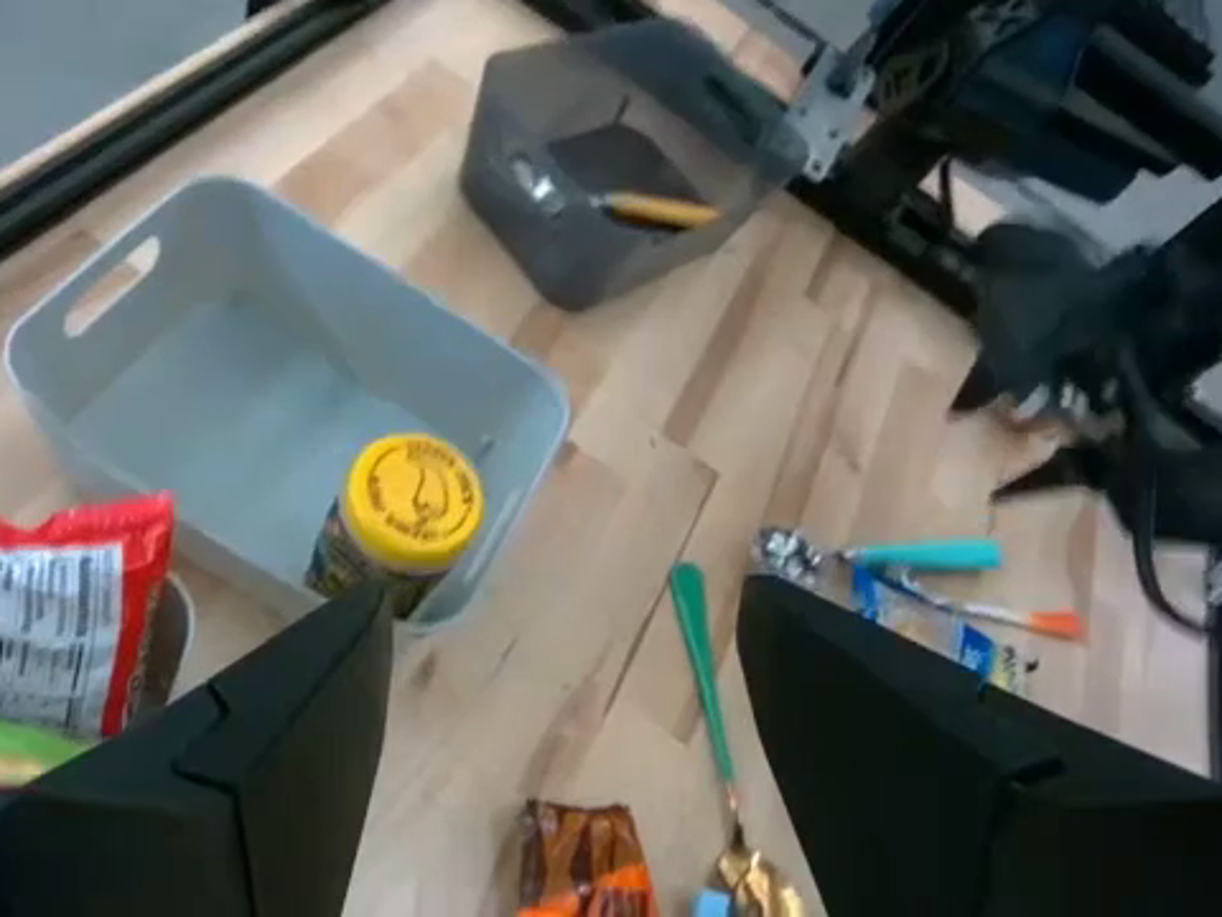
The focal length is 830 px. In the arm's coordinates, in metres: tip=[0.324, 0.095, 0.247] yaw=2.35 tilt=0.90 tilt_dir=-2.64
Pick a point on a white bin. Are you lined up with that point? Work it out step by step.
White bin: pixel (273, 383)
Spot straight below the gripper: (310, 816)
Error right in the image ~ -0.040 m
Error up in the image ~ 0.196 m
Image right, in the arm's axes = (cos(yaw), sin(yaw)) = (cos(2.35), sin(2.35)) = (-0.703, 0.711)
Image up, in the arm's axes = (-sin(yaw), cos(yaw)) = (-0.711, -0.703)
Move = error right * image right + error up * image up = -0.040 * (-0.703, 0.711) + 0.196 * (-0.711, -0.703) = (-0.111, -0.166) m
Target = tip + move = (0.324, 0.095) + (-0.111, -0.166) = (0.213, -0.071) m
Distance to move = sqrt((-0.111)**2 + (-0.166)**2) = 0.200 m
Lined up (within 0.02 m)? 0.200 >= 0.02, so no
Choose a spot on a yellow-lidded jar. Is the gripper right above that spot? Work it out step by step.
Yellow-lidded jar: pixel (413, 497)
Spot straight below the gripper: (310, 816)
Error right in the image ~ 0.011 m
Error up in the image ~ 0.091 m
Image right, in the arm's axes = (cos(yaw), sin(yaw)) = (cos(2.35), sin(2.35)) = (-0.703, 0.711)
Image up, in the arm's axes = (-sin(yaw), cos(yaw)) = (-0.711, -0.703)
Move = error right * image right + error up * image up = 0.011 * (-0.703, 0.711) + 0.091 * (-0.711, -0.703) = (-0.072, -0.056) m
Target = tip + move = (0.324, 0.095) + (-0.072, -0.056) = (0.252, 0.039) m
Distance to move = sqrt((-0.072)**2 + (-0.056)**2) = 0.091 m
Lined up (within 0.02 m)? 0.091 >= 0.02, so no
